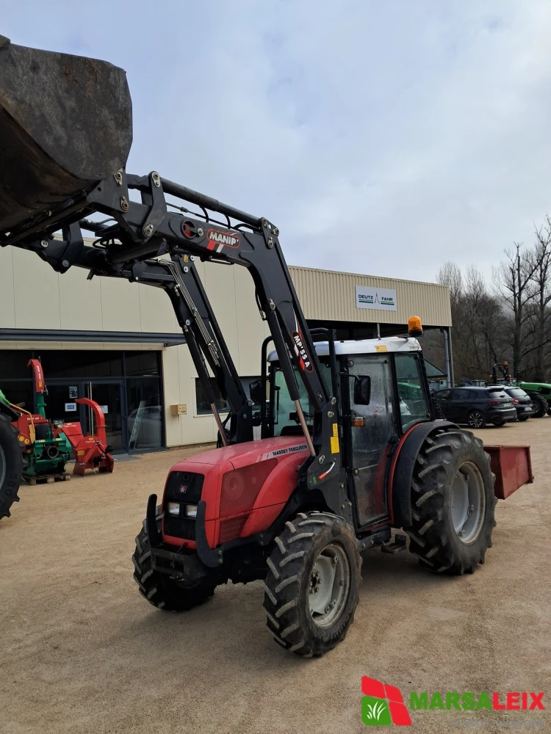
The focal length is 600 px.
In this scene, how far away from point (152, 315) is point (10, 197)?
1433cm

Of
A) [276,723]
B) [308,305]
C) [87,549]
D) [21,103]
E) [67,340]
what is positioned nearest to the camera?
[21,103]

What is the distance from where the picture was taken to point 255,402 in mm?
5691

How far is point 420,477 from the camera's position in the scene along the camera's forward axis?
5.09 metres

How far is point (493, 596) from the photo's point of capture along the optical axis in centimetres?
484

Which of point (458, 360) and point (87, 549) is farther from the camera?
point (458, 360)

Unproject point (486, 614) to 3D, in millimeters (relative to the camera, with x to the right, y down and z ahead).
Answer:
(1589, 1866, 4488)

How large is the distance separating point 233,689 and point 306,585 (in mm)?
743

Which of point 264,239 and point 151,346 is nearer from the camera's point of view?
point 264,239

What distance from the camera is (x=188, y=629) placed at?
15.0 ft

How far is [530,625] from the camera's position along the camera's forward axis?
4270 millimetres

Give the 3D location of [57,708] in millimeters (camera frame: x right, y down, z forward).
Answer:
(-1283, 2015, 3514)

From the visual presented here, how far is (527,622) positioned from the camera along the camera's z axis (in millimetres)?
4309

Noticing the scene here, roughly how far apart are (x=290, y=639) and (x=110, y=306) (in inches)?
526

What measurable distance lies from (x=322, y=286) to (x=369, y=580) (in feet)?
56.4

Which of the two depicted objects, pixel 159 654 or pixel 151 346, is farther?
pixel 151 346

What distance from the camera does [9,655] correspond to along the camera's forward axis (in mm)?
4273

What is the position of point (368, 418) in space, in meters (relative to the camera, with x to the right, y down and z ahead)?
(0.80, 0.44, 5.11)

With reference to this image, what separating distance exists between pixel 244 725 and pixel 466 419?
58.7ft

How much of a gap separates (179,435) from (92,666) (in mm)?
13478

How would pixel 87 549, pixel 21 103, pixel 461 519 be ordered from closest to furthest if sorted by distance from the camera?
1. pixel 21 103
2. pixel 461 519
3. pixel 87 549

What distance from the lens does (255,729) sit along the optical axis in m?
3.16

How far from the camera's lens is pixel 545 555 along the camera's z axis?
5.86 m
